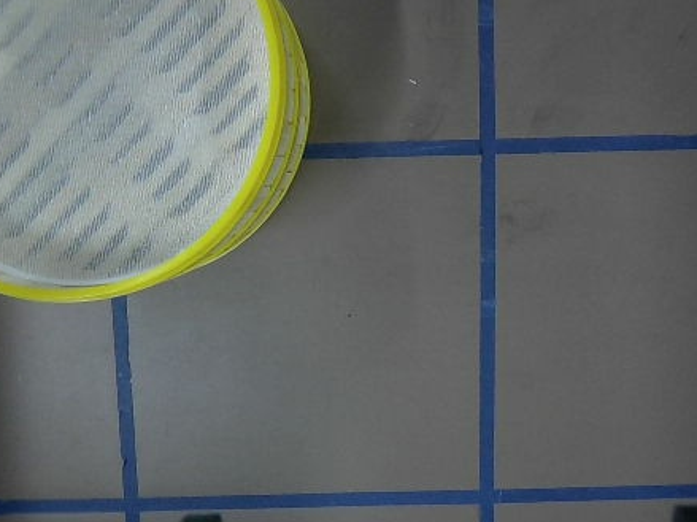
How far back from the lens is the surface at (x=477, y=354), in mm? 485 mm
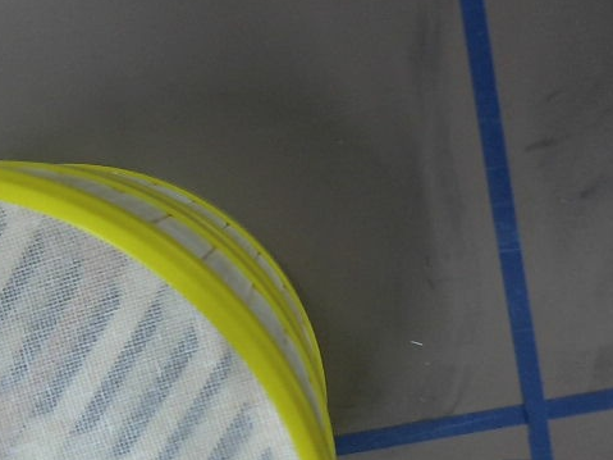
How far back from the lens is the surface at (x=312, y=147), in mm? 260 mm
